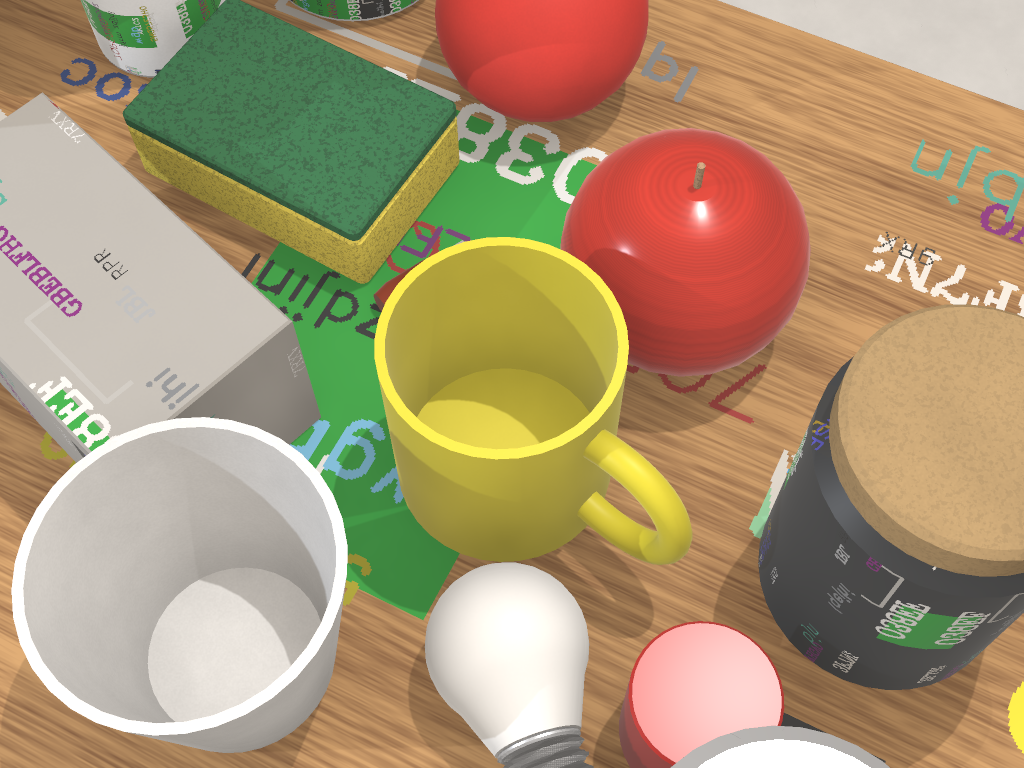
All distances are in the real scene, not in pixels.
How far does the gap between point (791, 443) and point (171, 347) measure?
20.6 centimetres

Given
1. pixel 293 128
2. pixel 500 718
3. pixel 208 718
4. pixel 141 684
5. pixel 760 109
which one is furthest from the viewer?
pixel 760 109

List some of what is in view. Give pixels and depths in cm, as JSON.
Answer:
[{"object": "jar", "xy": [906, 503], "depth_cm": 31.9}, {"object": "box", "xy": [126, 302], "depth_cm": 40.1}]

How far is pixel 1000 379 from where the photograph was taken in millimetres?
335

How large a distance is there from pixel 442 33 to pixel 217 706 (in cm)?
24.6

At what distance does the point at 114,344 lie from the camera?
0.395 meters

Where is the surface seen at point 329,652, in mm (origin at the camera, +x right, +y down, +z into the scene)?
(-50, 74, 366)

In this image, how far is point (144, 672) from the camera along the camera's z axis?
410mm

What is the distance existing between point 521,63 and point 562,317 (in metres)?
0.102

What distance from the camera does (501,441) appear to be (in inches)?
17.67

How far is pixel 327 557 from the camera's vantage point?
1.230ft

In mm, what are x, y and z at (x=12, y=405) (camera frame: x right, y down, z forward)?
(-173, 7, 461)

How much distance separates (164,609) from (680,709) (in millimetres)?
167

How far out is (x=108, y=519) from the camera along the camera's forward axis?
0.379 meters

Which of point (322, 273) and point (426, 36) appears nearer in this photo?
point (322, 273)

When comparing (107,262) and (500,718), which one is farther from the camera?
(107,262)

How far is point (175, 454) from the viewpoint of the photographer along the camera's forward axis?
14.77 inches

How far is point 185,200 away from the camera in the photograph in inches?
19.69
